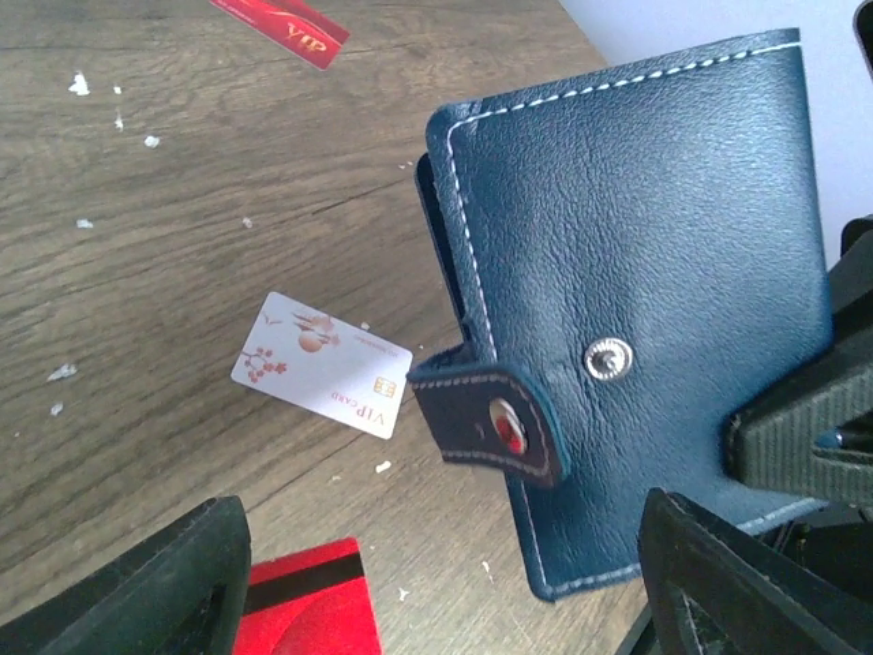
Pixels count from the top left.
(1) How big is the white card at (304, 358) along its longest side? A rough figure will do. Tell me briefly.
Solution: close to 85 millimeters
(2) Where along the depth axis is the thin glossy red card at (307, 599), counting from the camera? A rough figure will do. Tell me briefly.
Solution: Its depth is about 230 millimeters.
(3) In three-dimensional space, how far apart are the thin glossy red card at (307, 599) and the card holder at (622, 214)? A rough figure will do. Tell me briefly.
Solution: It's about 212 millimeters.
(4) Which of the white card at (304, 358) or the card holder is the shorter distance from the camera? Tell me briefly.
Solution: That's the card holder.
